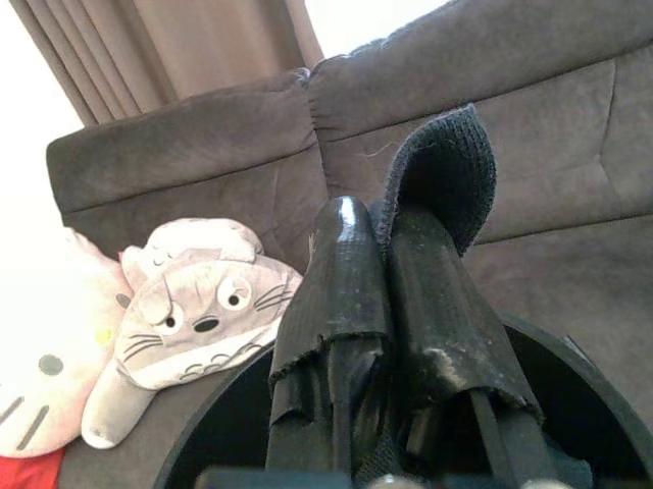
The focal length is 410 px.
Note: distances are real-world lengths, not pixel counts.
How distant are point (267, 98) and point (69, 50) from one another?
783 mm

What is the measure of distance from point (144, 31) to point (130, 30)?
5.7 cm

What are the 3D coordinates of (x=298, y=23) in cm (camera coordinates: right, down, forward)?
(-7.7, -59.2, 113.0)

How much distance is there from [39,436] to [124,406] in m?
0.135

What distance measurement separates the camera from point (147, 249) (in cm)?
89.9

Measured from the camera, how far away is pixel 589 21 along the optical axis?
0.756m

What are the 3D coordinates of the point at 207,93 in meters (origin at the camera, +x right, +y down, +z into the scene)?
(-0.310, -0.382, 1.076)

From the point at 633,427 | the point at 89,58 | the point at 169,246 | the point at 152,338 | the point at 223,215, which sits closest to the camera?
the point at 633,427

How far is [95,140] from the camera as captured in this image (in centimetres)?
113.4

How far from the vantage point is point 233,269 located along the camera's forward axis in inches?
29.08

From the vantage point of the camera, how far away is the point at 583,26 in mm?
761

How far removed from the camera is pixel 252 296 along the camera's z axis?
0.736 metres

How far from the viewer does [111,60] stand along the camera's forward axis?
1305 mm

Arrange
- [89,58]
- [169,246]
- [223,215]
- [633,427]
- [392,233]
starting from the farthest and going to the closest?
[89,58]
[223,215]
[169,246]
[633,427]
[392,233]

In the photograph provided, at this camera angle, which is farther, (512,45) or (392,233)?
(512,45)

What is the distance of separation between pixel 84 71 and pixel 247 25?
583mm

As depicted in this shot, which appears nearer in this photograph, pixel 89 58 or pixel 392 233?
pixel 392 233

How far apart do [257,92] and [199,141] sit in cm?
18.8

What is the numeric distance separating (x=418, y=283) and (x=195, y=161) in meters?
1.056

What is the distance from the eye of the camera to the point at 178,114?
105.7 cm

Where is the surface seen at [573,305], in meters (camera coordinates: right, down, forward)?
(0.387, 0.102, 0.646)

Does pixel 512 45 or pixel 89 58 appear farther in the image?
pixel 89 58

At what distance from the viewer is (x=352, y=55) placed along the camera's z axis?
3.119 feet
